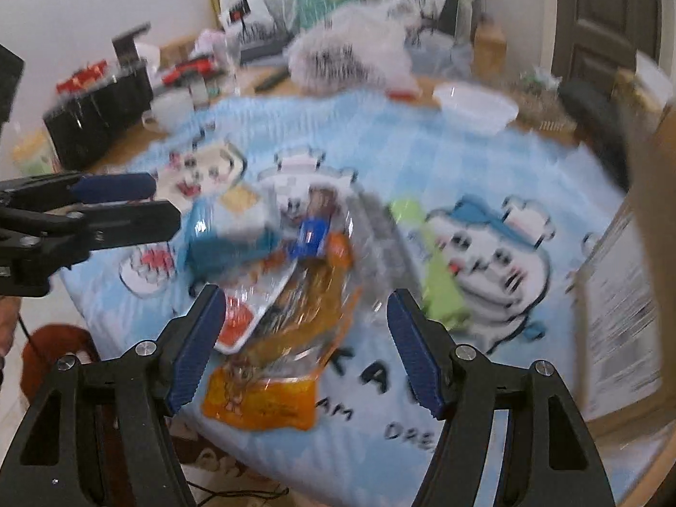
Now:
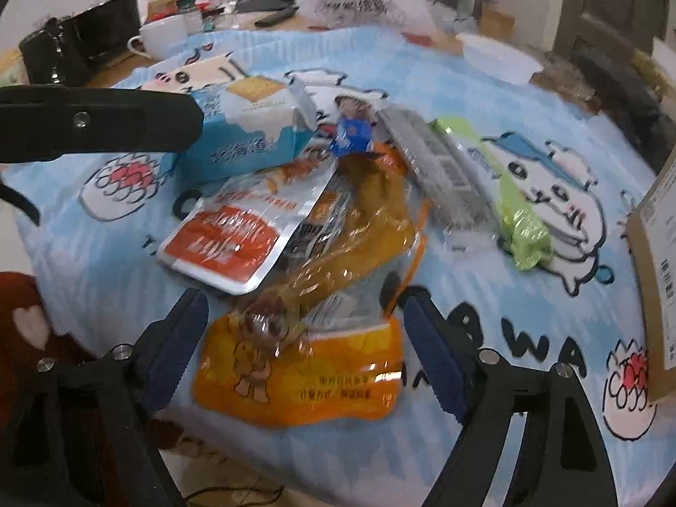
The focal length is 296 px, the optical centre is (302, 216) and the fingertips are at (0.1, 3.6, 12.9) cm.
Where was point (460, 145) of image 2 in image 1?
[402, 231]
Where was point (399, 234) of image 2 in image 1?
[332, 315]
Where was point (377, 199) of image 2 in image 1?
[321, 289]
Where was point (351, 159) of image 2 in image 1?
[306, 260]
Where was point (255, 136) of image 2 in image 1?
[239, 243]
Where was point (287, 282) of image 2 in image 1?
[254, 347]
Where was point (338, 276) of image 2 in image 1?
[287, 344]
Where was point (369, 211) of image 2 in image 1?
[314, 298]
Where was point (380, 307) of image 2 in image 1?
[317, 363]
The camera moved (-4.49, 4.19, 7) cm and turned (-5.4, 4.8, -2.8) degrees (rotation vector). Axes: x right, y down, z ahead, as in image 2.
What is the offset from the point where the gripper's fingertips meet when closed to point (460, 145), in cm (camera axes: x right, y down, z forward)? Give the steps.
Match in image 1: (402, 231)
Lens distortion: too large to triangulate
Depth by eye: about 18.4 cm
Right of the camera: about 11.1 cm
Down from the camera: about -5.0 cm
Offset = (right, down, depth) - fingertips = (11.1, -5.0, 18.4) - (0.1, 3.6, 12.9) = (11.0, -8.6, 5.5) cm
Is that point where the fingertips would close? no
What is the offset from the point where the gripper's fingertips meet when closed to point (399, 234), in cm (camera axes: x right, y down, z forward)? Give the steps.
Match in image 1: (332, 315)
Lens distortion: small
Without the rotation = (332, 315) rotated by (5.4, -4.8, 2.8) degrees = (303, 285)
Parallax in x = 303 - 399 = -96 px
Pixels from centre = 303 - 302 = 1 px
Depth = (focal length * move right - pixels from centre * move ahead) / parallax = (296 * (-4.49) - 1 * 7) / (-96) = (-1329.04 - 7) / (-96) = -1336.04 / (-96) = 13.9 cm
Right of the camera: about 4.8 cm
Down from the camera: about 0.9 cm
Offset = (right, down, depth) - fingertips = (4.8, 0.9, 13.9) - (0.1, 3.6, 12.9) = (4.7, -2.7, 1.0) cm
Is that point where the fingertips would close? no
